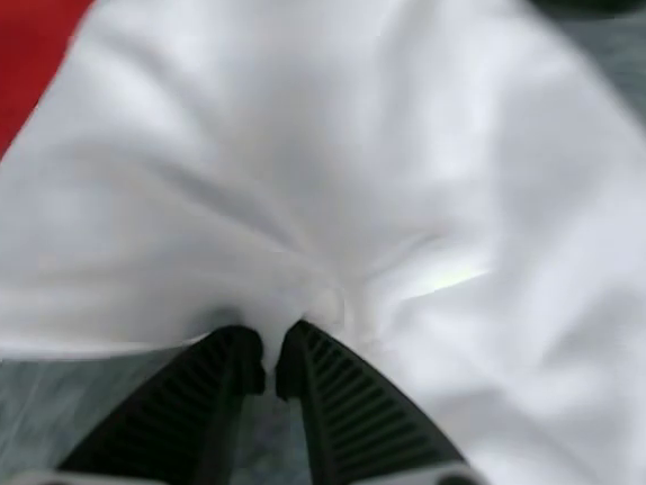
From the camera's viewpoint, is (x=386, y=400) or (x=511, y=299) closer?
(x=386, y=400)

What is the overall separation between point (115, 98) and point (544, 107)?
13.7cm

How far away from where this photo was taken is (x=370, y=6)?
17.1 centimetres

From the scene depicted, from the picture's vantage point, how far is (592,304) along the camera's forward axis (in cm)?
16.3

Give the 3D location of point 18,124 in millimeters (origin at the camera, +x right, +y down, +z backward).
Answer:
(-106, -41, -176)

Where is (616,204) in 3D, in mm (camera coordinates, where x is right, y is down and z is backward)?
(96, -13, -169)

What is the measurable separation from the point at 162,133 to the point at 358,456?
10.7 cm

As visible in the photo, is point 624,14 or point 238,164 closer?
point 238,164

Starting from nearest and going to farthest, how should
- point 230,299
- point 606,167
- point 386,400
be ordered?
point 386,400 → point 230,299 → point 606,167

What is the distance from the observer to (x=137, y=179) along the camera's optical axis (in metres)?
0.147

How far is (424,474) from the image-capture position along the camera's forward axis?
0.259 ft

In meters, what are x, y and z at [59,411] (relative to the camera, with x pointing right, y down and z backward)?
(-0.082, 0.052, -0.160)

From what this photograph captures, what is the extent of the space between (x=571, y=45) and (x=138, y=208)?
0.166 meters

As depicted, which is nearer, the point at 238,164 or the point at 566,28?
the point at 238,164

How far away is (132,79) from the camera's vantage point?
0.153 meters

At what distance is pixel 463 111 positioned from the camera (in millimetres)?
166

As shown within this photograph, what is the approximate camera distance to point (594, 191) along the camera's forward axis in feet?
0.553

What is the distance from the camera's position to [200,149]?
0.495 feet

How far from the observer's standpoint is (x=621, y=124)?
0.170m

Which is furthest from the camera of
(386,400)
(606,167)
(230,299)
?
(606,167)

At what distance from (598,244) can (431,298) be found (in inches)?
2.49

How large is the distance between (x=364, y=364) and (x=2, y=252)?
0.105m

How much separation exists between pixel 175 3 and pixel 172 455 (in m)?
0.136
